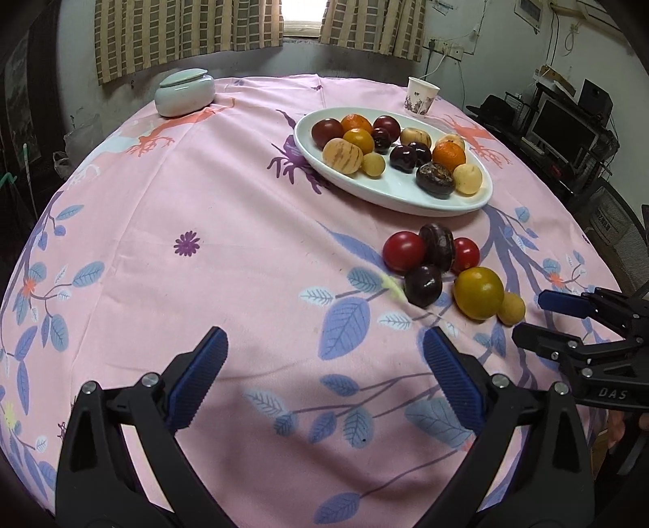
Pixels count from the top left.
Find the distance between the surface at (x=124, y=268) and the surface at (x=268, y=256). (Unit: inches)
5.1 inches

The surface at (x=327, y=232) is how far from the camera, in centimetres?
19.6 centimetres

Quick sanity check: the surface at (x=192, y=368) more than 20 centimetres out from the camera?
no

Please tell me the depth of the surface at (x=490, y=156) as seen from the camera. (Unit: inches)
14.3 inches

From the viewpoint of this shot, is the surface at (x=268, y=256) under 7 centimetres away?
no

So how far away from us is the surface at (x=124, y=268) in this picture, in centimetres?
16.2 centimetres

